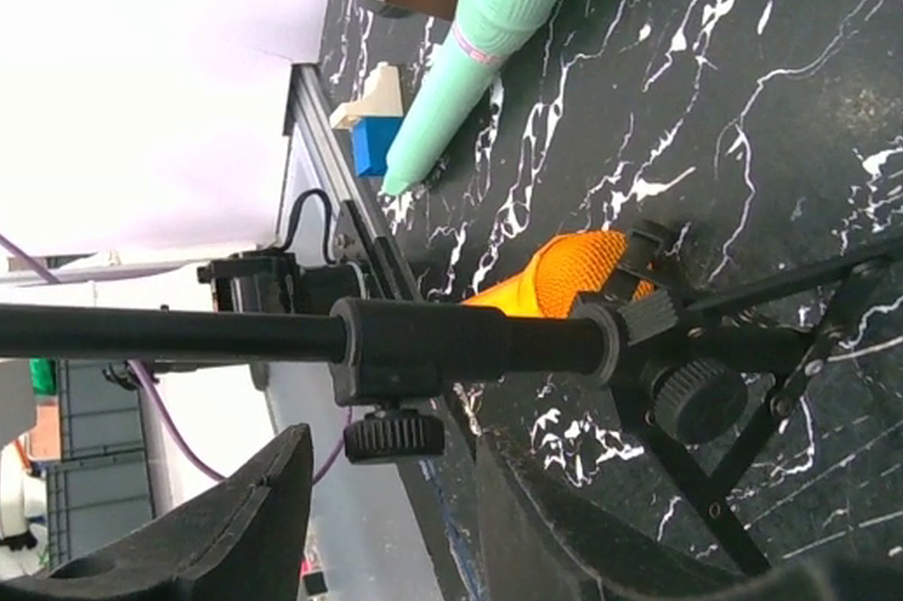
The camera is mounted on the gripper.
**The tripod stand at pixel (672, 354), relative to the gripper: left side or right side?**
Right.

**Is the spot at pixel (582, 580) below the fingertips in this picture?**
Yes.

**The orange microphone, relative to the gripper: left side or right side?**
Right.

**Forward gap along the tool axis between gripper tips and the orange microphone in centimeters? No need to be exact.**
13 cm.

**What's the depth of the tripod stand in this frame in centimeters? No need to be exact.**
17 cm.

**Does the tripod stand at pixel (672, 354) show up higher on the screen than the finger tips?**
Yes.

